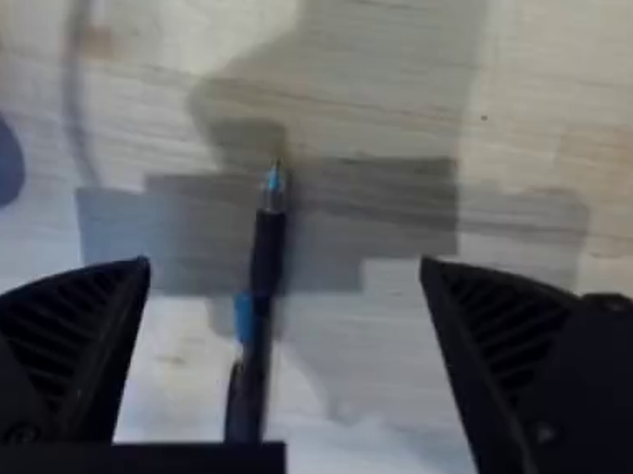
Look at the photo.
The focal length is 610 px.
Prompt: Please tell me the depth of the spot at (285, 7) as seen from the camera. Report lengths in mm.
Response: Its depth is about 194 millimetres.

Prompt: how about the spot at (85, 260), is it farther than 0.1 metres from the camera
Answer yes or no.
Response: yes

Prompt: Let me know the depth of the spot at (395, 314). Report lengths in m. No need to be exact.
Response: 0.24 metres from the camera.

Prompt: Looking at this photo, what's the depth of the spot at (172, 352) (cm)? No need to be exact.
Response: About 25 centimetres from the camera.

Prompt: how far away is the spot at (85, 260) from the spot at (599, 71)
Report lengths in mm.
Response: Roughly 196 millimetres in a straight line.

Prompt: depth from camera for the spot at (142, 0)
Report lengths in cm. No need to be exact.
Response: It's roughly 19 centimetres from the lens.

